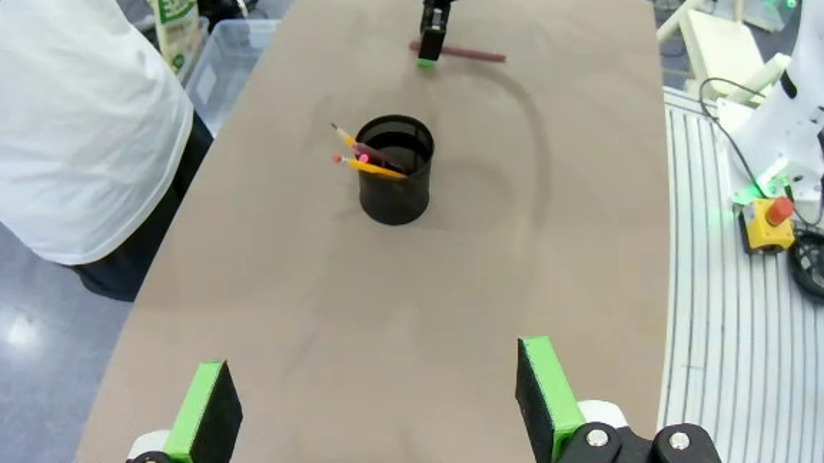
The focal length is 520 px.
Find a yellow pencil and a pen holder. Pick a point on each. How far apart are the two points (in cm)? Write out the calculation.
Yellow pencil: at (374, 170), depth ≈ 51.3 cm
Pen holder: at (392, 200), depth ≈ 55.3 cm
Offset across the image ≈ 3.5 cm
Depth offset = 55.3 − 51.3 = 4.0 cm
Distance = √(offset across the image² + depth offset²) = √(3.5² + 4.0²) = 5.3 cm
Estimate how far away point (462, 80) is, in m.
0.699
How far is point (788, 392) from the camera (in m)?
0.578
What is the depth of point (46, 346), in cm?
149.2
